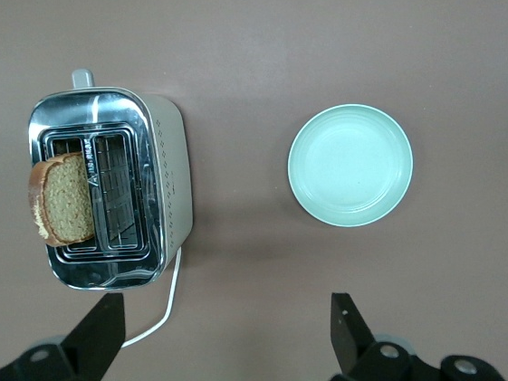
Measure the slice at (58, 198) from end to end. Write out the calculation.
Physical span: about 10.1 cm
Opposite edges: (52, 157), (66, 244)
Apparent span = sqrt((66 - 52)^2 + (244 - 157)^2) = 88 px
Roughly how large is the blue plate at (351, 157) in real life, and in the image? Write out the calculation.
Physical span: about 19.9 cm
Opposite edges: (288, 165), (412, 165)
Apparent span = 412 - 288 = 124 px
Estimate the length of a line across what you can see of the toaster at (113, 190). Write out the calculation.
Physical span: about 24.6 cm
Opposite edges: (99, 87), (128, 287)
Apparent span = sqrt((128 - 99)^2 + (287 - 87)^2) = 202 px
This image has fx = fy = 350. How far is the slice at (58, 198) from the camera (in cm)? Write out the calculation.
Depth = focal length * physical span / apparent span = 350 * 10.1 / 88 = 40.2 cm
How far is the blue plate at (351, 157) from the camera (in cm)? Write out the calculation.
Depth = focal length * physical span / apparent span = 350 * 19.9 / 124 = 56.2 cm
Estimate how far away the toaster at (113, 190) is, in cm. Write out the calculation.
Depth = focal length * physical span / apparent span = 350 * 24.6 / 202 = 42.6 cm
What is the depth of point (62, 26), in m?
0.574
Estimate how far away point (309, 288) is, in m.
0.617
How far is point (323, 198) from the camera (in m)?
0.588
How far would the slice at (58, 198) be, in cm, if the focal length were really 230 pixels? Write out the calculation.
Depth = focal length * physical span / apparent span = 230 * 10.1 / 88 = 26.4 cm
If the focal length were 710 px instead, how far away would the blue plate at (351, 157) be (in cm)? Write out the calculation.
Depth = focal length * physical span / apparent span = 710 * 19.9 / 124 = 113.9 cm
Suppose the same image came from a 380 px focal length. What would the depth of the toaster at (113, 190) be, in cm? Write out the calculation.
Depth = focal length * physical span / apparent span = 380 * 24.6 / 202 = 46.3 cm
